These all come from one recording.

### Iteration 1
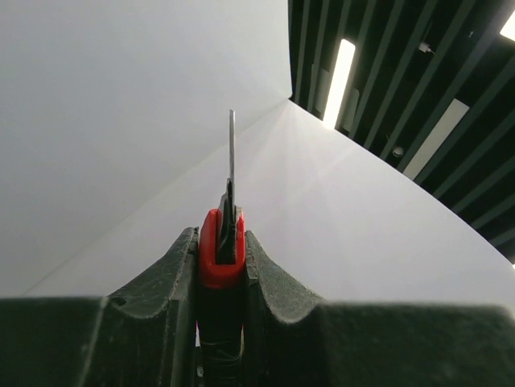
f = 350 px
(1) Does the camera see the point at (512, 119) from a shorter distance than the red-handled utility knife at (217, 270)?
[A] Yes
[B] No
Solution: B
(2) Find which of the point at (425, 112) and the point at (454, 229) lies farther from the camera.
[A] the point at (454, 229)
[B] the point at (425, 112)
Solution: B
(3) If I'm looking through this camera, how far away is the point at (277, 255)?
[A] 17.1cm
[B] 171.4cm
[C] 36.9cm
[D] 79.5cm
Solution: D
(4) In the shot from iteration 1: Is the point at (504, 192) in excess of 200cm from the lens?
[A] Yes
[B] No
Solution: A

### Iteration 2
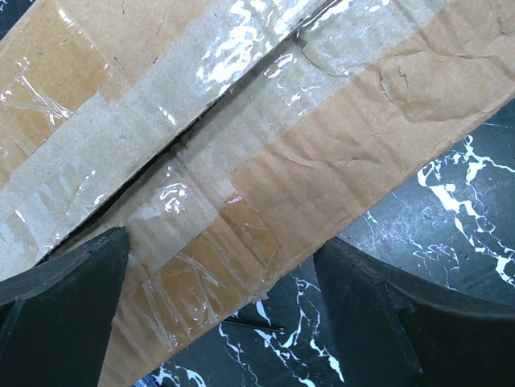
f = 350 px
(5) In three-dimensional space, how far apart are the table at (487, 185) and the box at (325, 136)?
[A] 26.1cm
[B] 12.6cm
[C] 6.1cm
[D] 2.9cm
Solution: A
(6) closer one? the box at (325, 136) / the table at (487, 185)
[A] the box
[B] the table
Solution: A
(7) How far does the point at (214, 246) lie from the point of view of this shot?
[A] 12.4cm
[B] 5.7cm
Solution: A
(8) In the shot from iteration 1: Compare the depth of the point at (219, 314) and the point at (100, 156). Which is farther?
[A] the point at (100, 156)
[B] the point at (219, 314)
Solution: A
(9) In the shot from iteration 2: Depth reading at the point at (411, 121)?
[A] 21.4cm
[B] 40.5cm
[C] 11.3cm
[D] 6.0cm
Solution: C
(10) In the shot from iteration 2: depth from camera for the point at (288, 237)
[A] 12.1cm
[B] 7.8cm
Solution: A
